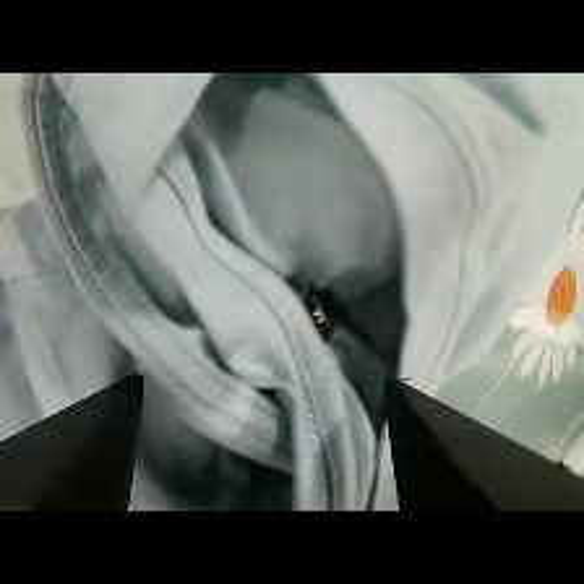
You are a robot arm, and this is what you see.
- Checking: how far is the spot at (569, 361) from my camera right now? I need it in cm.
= 42.6
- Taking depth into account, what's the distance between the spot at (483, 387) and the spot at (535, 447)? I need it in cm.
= 9.5
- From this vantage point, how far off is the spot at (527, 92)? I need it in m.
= 0.332
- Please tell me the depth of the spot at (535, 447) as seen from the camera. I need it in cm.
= 42.2
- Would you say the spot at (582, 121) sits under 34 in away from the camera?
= Yes.
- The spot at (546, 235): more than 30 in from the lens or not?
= No.
